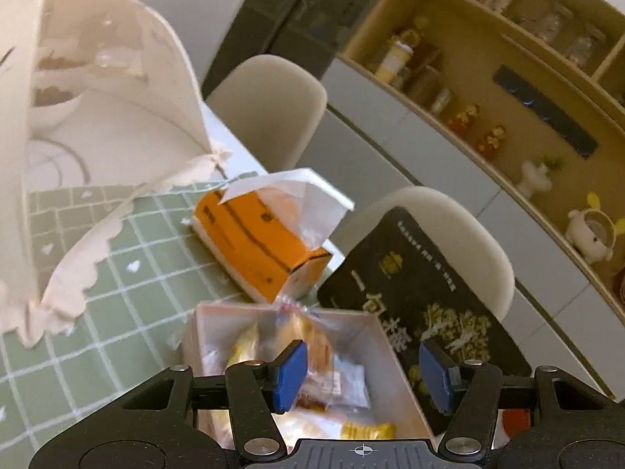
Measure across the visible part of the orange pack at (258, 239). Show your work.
Actual size ≈ 8.2 cm
Edge pixels: (230, 274), (276, 218)
Apparent size = sqrt((276 - 230)^2 + (274 - 218)^2) = 72 px
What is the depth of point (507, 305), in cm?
68.7
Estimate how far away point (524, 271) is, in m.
1.02
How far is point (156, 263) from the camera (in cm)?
32.8
